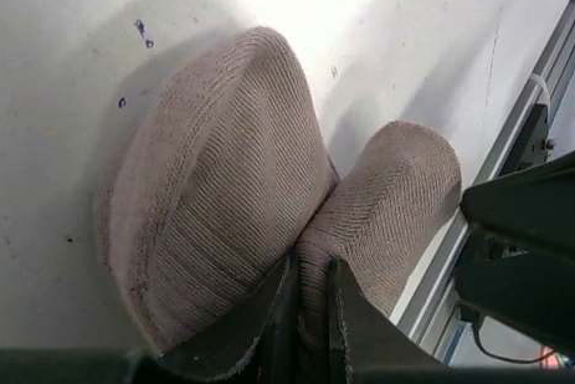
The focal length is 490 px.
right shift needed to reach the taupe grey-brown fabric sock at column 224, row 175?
no

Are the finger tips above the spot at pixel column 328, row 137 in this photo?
no

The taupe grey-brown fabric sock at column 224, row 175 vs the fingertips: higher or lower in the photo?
higher

